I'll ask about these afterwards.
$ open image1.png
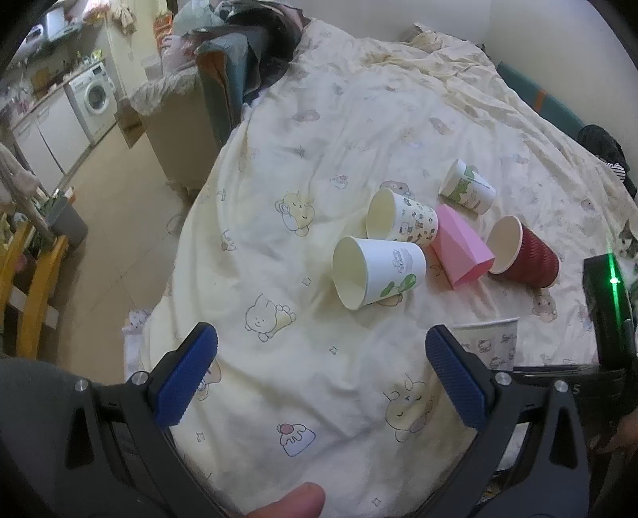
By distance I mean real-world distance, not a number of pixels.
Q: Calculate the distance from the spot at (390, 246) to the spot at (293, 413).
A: 17.1 cm
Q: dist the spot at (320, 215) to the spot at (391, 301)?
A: 14.5 cm
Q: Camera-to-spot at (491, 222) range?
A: 33.4 cm
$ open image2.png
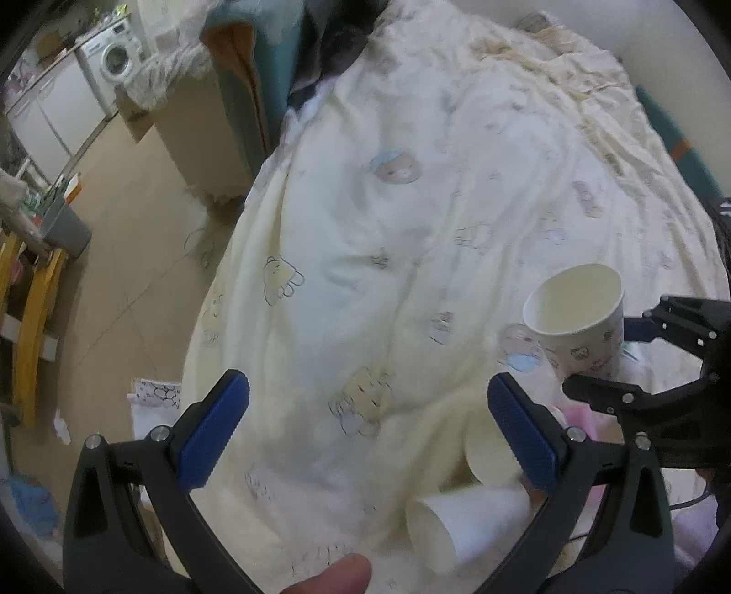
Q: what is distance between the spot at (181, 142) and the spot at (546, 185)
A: 79.3 cm
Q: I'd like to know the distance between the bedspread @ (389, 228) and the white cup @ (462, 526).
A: 23.8 cm
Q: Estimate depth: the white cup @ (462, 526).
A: 12.5 cm
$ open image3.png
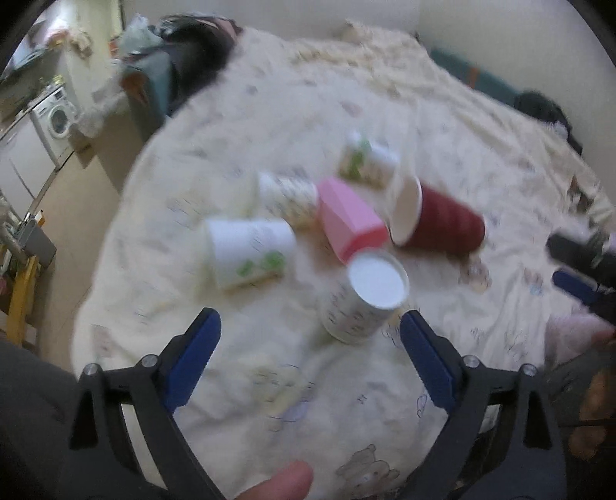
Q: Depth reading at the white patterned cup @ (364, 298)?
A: 16.6 cm
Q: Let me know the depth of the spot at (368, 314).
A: 17.3 cm
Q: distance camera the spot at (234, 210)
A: 31.0 cm
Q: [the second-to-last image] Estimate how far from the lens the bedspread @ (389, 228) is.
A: 24.0 cm
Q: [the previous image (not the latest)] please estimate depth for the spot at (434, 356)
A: 23.3 cm
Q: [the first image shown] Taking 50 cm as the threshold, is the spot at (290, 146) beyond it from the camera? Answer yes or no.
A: no
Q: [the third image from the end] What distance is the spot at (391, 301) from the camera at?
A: 25.8 cm
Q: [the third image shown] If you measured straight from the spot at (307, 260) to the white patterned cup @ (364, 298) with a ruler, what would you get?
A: 11.2 cm
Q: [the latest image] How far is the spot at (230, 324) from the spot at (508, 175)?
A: 62.9 cm
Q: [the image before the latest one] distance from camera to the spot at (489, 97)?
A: 38.1 cm
